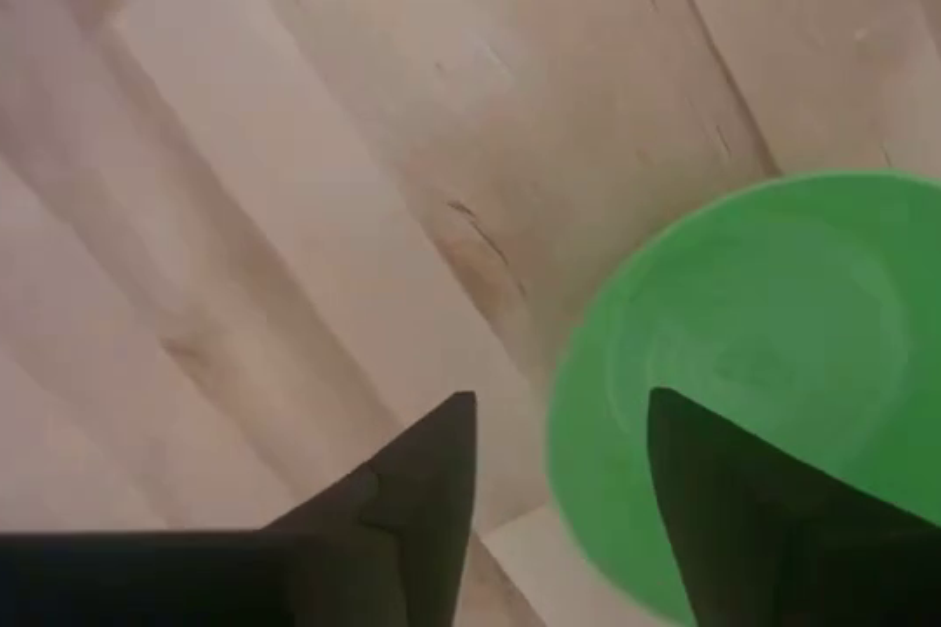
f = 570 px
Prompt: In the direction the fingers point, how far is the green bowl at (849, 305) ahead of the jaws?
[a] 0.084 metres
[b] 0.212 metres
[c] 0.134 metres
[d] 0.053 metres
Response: [d] 0.053 metres

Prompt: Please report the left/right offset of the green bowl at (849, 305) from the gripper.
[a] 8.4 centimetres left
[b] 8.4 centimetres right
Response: [b] 8.4 centimetres right

